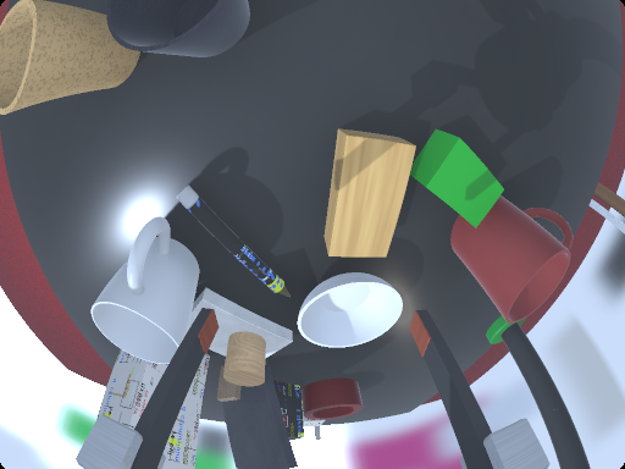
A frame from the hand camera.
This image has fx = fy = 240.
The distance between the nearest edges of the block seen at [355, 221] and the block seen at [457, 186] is 1.2cm.
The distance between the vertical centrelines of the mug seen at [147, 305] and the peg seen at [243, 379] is 11.6cm.
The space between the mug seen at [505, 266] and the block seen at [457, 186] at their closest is 0.5cm.
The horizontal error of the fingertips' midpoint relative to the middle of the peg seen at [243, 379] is 15.3cm.
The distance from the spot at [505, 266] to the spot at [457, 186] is 6.9cm.
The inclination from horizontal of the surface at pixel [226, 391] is 89 degrees.
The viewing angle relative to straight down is 33 degrees.
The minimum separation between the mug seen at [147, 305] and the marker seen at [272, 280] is 1.6cm.
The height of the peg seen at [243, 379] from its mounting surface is 4.6cm.
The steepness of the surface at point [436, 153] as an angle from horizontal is 90 degrees.
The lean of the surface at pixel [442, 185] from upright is 90 degrees.
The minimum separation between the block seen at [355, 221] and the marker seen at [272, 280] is 5.2cm.
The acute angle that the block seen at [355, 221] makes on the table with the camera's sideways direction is 85 degrees.
